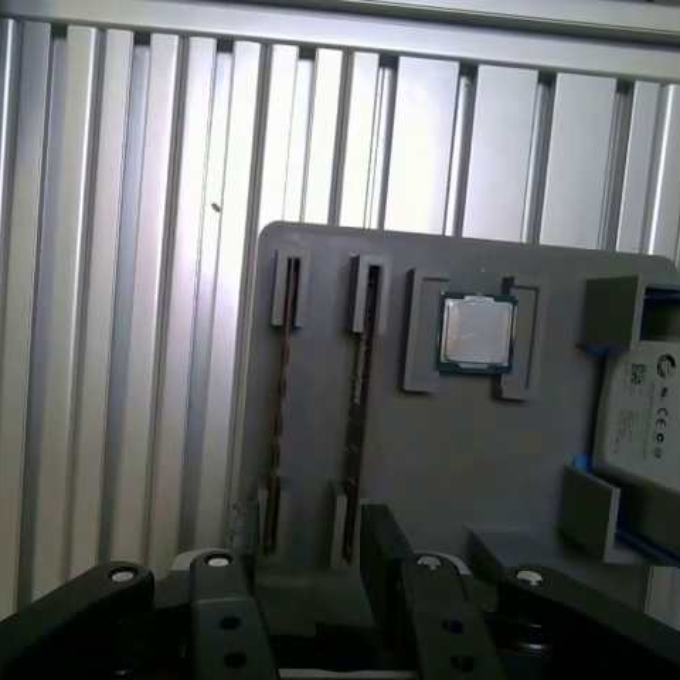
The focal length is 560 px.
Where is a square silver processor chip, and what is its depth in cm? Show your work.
Location: (478, 322)
Edge pixels: (474, 370), (480, 296)
Size in the image = √((480 − 474)² + (370 − 296)²) = 74 px
True size ≈ 3.4 cm
Depth = focal length × true size / size in the image = 560 × 3.4 / 74 = 25.7 cm
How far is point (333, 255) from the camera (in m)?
0.268
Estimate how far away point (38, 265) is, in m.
0.272
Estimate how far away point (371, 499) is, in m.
0.275
